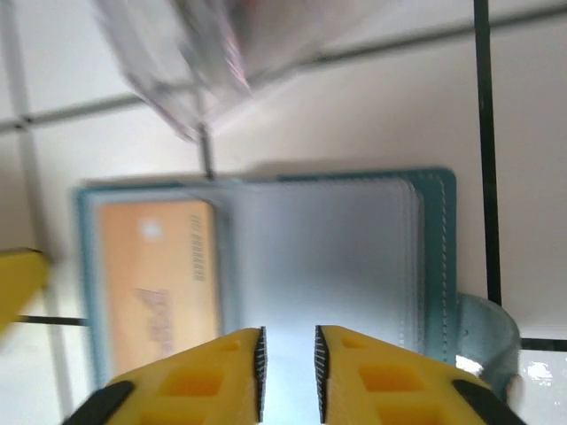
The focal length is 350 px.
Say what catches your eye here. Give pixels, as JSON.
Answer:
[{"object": "clear sleeve", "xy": [328, 257]}]

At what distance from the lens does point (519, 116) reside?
105mm

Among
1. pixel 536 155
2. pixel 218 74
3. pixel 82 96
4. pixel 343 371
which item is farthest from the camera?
pixel 82 96

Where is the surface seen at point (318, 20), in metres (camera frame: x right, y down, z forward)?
(0.012, -0.068, 0.121)

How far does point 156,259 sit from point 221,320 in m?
0.036

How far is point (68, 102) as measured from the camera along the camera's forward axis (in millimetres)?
160

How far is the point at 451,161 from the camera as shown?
11.3cm

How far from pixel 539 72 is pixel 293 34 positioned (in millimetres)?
79

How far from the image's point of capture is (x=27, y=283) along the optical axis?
149mm

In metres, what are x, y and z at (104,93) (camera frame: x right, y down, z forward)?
(-0.079, -0.054, 0.153)

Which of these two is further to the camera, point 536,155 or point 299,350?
point 299,350

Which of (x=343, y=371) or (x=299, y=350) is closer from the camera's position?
(x=343, y=371)

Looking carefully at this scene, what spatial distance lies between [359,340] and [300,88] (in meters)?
0.088

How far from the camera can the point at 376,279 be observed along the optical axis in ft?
0.403

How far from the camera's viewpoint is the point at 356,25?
117mm

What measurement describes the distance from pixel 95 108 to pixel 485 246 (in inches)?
6.55

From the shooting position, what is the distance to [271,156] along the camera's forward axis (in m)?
0.132

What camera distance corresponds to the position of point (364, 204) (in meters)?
0.122
